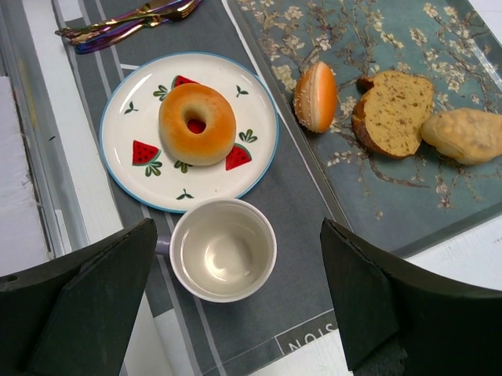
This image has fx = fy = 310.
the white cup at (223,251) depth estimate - 0.324 m.
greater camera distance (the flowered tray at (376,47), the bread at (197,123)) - The flowered tray.
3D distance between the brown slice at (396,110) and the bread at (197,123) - 0.233 m.
